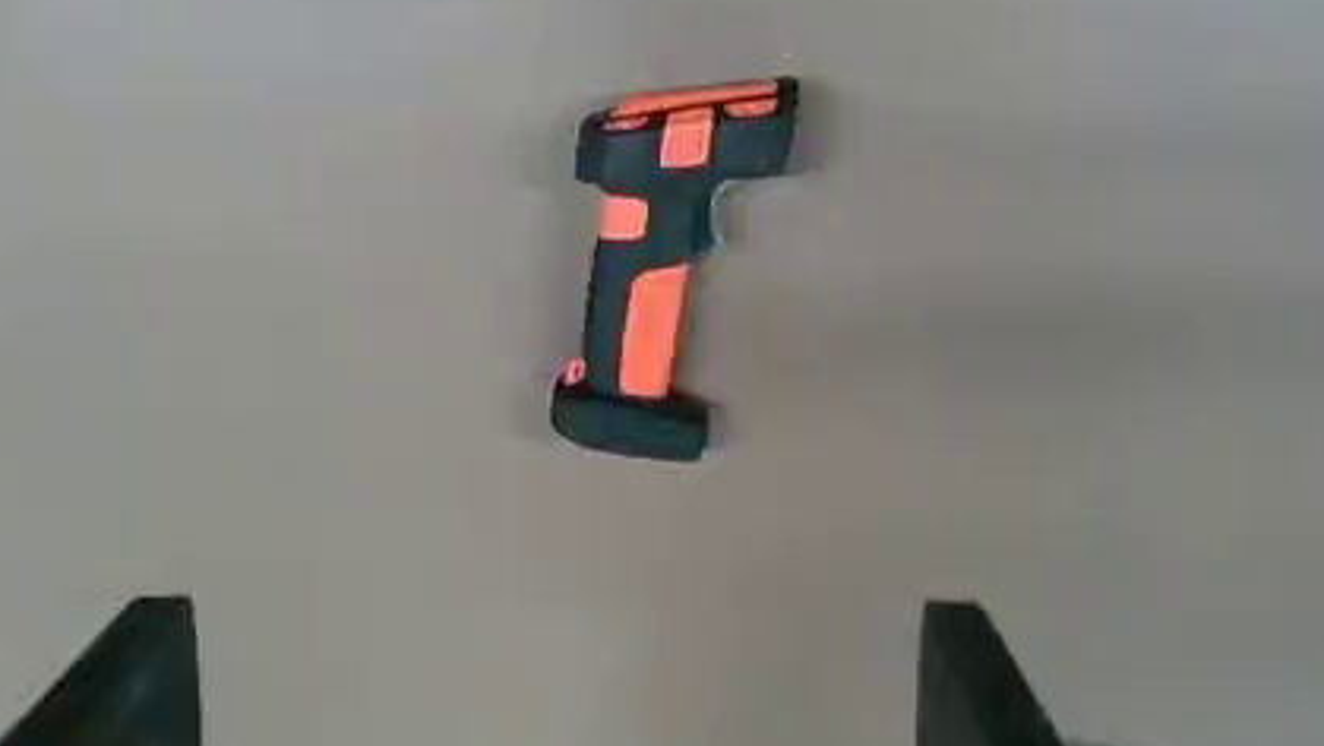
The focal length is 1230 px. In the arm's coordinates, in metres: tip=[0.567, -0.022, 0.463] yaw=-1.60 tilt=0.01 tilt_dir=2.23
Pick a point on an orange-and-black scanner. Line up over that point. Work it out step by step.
Orange-and-black scanner: at (671, 150)
Going straight down, the gripper lands at: (634, 211)
Gap right in the picture ≈ 0.017 m
Gap up in the picture ≈ 0.029 m
Picture right, in the arm's axes = (cos(yaw), sin(yaw)) = (cos(-1.60), sin(-1.60)) = (-0.029, -1.000)
Picture up, in the arm's axes = (-sin(yaw), cos(yaw)) = (1.000, -0.029)
Move = gap right × picture right + gap up × picture up = 0.017 × (-0.029, -1.000) + 0.029 × (1.000, -0.029) = (0.029, -0.018) m
New position = tip + move = (0.567, -0.022) + (0.029, -0.018) = (0.596, -0.040) m
Distance to move = √(0.029² + (-0.018)²) = 0.034 m
Lined up before moving (within 0.02 m)? 0.034 ≥ 0.02, so no
